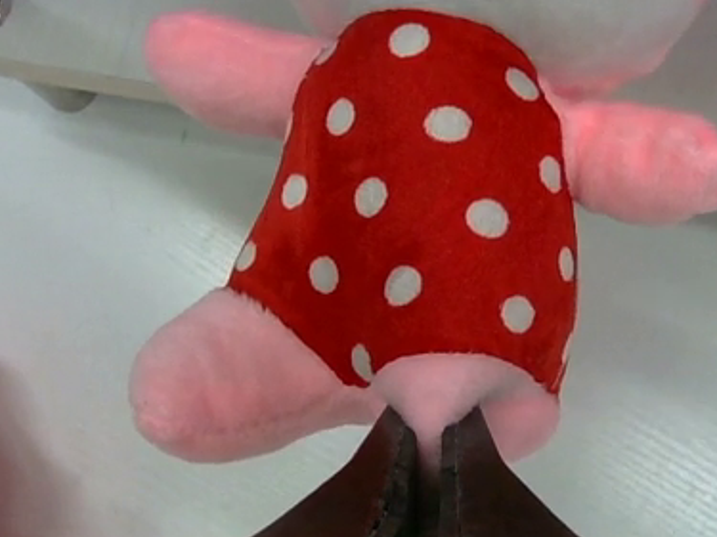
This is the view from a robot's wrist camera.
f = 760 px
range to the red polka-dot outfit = 13.2 centimeters
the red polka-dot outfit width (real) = 5.9 centimeters
